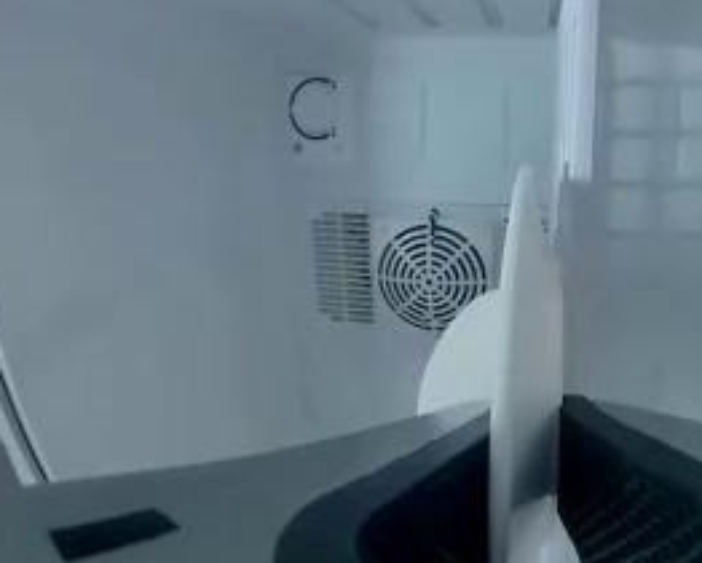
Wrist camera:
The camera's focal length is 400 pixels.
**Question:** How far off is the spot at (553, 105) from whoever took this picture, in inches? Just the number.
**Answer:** 8.7

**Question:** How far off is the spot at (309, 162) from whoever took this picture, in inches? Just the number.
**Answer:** 12.2

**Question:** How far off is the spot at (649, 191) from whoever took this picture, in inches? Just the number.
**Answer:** 8.3

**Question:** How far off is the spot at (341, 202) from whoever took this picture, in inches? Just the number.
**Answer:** 12.2

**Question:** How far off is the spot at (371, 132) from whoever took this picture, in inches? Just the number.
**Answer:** 11.1

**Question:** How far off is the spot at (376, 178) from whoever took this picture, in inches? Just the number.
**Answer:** 11.5

